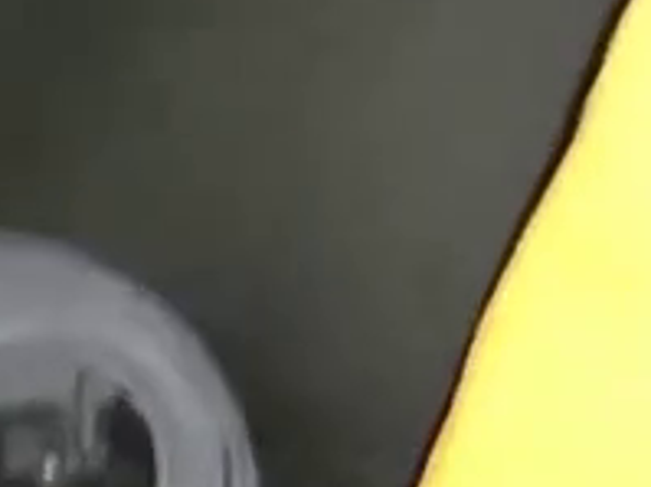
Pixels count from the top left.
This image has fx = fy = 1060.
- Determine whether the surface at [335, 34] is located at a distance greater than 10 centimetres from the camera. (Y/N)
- Y
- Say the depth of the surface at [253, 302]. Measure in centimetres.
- I'd say 21.1 centimetres.
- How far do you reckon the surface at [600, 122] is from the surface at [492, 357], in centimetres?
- Around 4.9 centimetres, point to point.
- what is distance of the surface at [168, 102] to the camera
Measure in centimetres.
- The surface at [168, 102] sits about 21.3 centimetres away.
